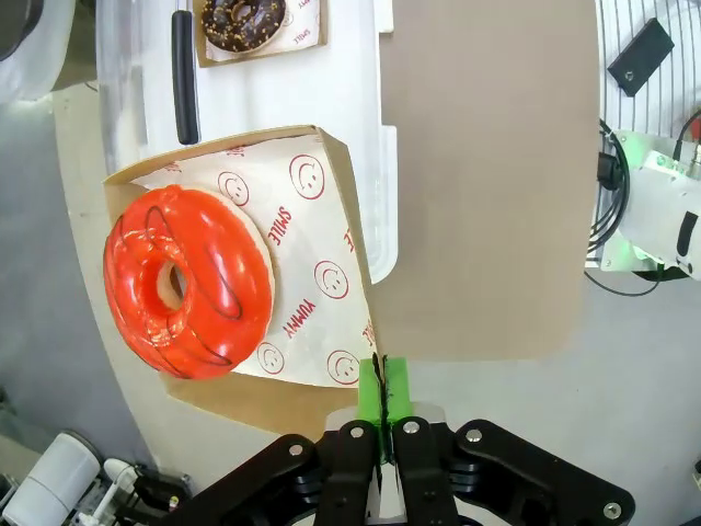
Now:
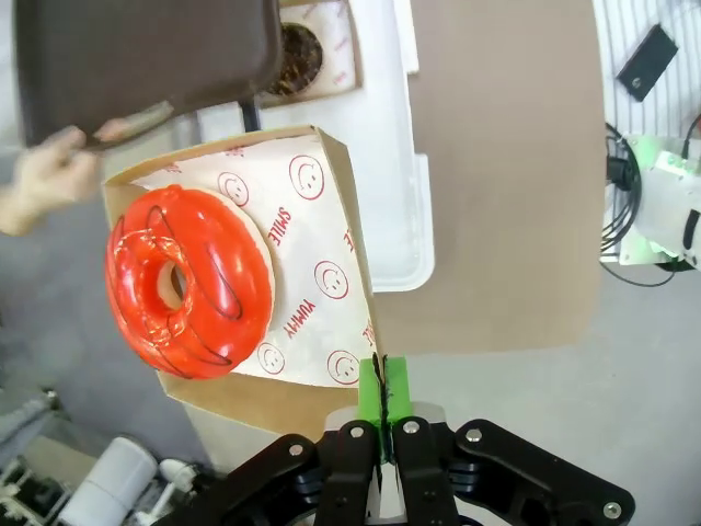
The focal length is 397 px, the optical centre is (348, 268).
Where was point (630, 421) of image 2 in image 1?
[590, 435]
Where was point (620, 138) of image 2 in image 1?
[609, 133]
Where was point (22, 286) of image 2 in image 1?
out of view
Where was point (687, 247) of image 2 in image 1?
[682, 253]
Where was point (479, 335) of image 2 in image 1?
[445, 342]
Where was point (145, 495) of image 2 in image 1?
[87, 496]
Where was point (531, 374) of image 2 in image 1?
[489, 384]
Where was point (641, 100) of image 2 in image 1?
[632, 95]
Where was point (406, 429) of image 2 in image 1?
on the gripper
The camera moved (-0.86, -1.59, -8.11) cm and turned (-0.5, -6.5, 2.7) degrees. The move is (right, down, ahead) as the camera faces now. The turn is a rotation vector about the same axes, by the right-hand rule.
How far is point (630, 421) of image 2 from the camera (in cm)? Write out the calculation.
Same point in image 1: (590, 435)
Lens distortion: too large to triangulate
Depth by eye ~ 149.8 cm
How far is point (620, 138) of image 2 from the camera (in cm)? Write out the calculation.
Same point in image 1: (609, 133)
Lens distortion: too large to triangulate
Depth by eye ~ 52.0 cm
